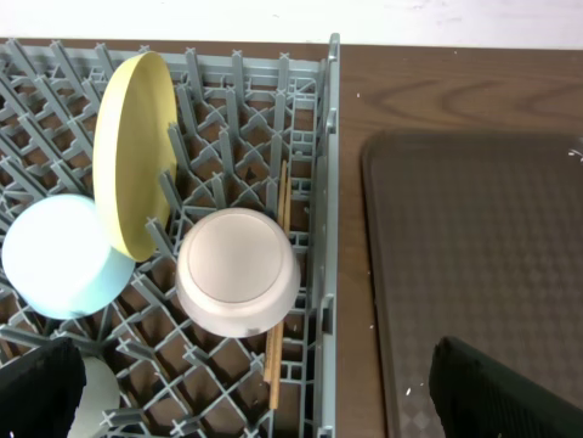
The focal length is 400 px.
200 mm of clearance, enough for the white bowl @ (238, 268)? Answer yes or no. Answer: yes
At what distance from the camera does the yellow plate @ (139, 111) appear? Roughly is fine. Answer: 346 mm
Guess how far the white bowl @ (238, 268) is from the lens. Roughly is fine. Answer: 334 mm
